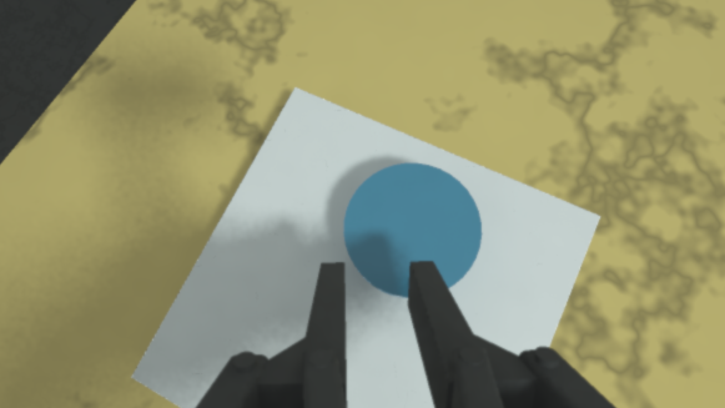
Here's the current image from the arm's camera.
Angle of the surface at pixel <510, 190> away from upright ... 90 degrees
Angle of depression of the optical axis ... 76 degrees
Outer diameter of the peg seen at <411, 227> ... 2 inches
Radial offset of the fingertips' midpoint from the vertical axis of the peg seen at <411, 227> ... 1 inch
